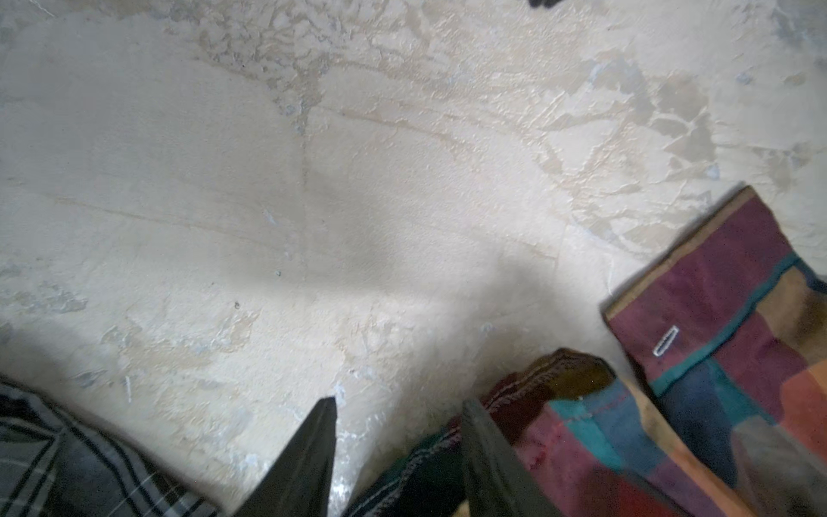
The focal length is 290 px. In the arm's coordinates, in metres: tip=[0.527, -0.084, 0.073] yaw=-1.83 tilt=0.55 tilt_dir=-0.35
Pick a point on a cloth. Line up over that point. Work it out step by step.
Cloth: at (70, 471)
Spot straight below the gripper: (388, 366)
Gap right in the picture ≈ -0.138 m
Gap up in the picture ≈ -0.036 m
Picture right, in the arm's axes = (cos(yaw), sin(yaw)) = (cos(-1.83), sin(-1.83)) = (-0.256, -0.967)
Picture up, in the arm's axes = (-sin(yaw), cos(yaw)) = (0.967, -0.256)
Move = gap right * picture right + gap up * picture up = -0.138 * (-0.256, -0.967) + (-0.036) * (0.967, -0.256) = (0.001, 0.143) m
Target = tip + move = (0.527, -0.084) + (0.001, 0.143) = (0.528, 0.059) m
Length of the move = sqrt(0.001^2 + 0.143^2) = 0.143 m
Lined up to begin with (within 0.02 m)? 0.143 >= 0.02, so no
